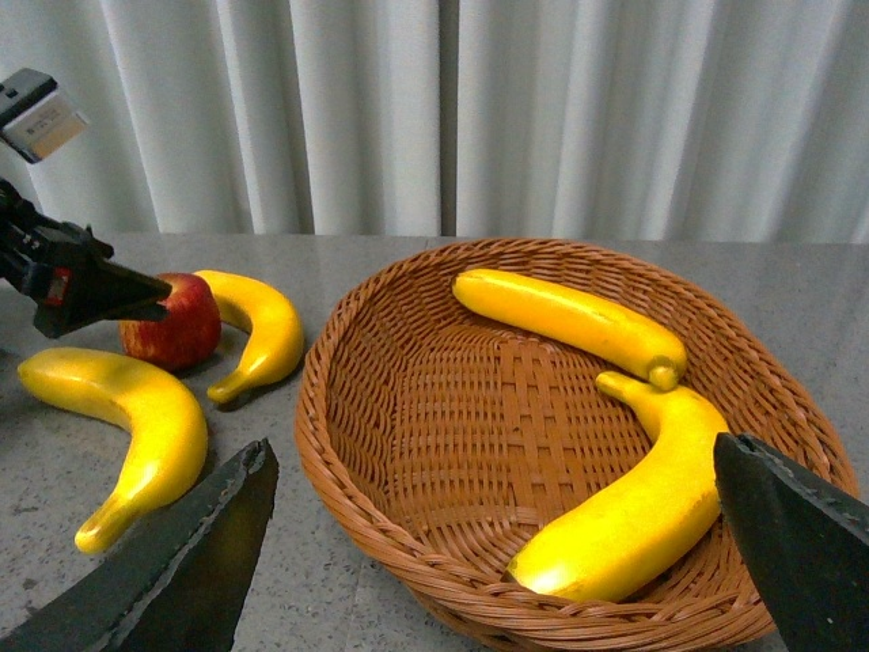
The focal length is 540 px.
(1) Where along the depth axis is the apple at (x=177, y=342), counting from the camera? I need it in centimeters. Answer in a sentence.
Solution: The estimated depth of the apple at (x=177, y=342) from the camera is 37.5 centimeters.
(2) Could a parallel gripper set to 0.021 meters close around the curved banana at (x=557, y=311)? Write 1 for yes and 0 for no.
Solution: 0
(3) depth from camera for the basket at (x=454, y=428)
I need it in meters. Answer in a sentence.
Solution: The camera is separated from the basket at (x=454, y=428) by 0.324 meters.
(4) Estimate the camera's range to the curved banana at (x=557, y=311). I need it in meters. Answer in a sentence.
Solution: From where the picture was taken, the curved banana at (x=557, y=311) is about 0.380 meters away.
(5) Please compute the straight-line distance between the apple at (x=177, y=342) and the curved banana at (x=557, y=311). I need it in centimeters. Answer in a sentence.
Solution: The distance of the apple at (x=177, y=342) from the curved banana at (x=557, y=311) is about 26.6 centimeters.
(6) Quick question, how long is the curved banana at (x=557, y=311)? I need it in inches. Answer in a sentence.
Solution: A ruler laid along the curved banana at (x=557, y=311) would read about 6.7 inches.
